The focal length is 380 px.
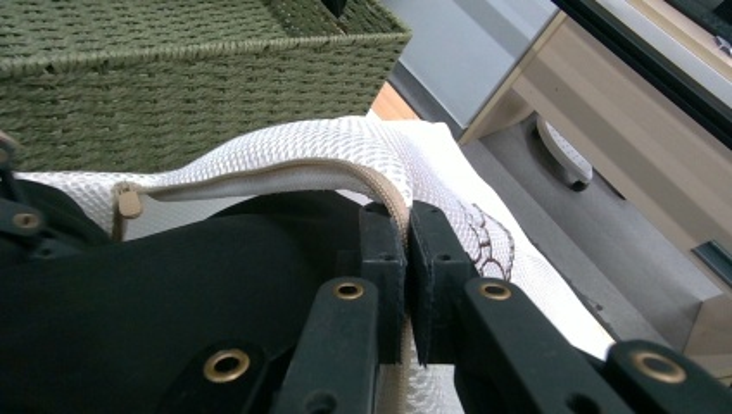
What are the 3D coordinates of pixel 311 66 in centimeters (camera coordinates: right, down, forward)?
(-4.6, -11.9, 31.9)

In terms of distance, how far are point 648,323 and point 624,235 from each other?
0.417m

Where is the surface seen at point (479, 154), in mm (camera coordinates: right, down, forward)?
(485, -223, 1599)

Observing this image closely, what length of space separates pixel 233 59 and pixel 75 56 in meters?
0.092

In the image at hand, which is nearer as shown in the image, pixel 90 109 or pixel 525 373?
pixel 525 373

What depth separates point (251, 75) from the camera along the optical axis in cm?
28.5

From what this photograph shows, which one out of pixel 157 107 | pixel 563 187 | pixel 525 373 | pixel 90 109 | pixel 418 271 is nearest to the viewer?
pixel 525 373

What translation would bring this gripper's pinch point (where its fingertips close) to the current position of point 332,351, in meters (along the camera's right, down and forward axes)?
(-0.014, 0.015, -0.057)

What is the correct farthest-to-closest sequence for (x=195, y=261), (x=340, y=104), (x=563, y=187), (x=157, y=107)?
1. (x=563, y=187)
2. (x=340, y=104)
3. (x=157, y=107)
4. (x=195, y=261)

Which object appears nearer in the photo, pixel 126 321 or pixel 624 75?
pixel 126 321

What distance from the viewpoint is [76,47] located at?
13.67 inches

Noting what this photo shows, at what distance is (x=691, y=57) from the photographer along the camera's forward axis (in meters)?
0.913

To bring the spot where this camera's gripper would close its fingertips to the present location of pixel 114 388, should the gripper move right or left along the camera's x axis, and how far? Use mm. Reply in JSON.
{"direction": "left", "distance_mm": 63}

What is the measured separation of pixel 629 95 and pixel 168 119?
1.299 m

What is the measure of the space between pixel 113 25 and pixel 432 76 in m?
1.345

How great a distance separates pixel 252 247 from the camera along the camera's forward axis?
12.5 centimetres

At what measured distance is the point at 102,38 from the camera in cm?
36.6

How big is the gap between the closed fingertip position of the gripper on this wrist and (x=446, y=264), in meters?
0.036

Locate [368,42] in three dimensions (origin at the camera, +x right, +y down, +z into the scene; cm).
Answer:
(0.3, -14.8, 33.7)

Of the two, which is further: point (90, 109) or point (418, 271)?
point (90, 109)

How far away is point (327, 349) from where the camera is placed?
5.6 centimetres

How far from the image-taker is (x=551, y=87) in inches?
50.48

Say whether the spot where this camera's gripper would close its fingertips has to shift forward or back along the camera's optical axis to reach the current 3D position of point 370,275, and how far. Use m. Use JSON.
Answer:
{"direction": "back", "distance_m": 0.033}

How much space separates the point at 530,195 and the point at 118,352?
166.4 cm

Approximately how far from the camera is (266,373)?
0.056 meters

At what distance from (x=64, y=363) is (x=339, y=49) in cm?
29.8

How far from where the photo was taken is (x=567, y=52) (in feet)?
3.973
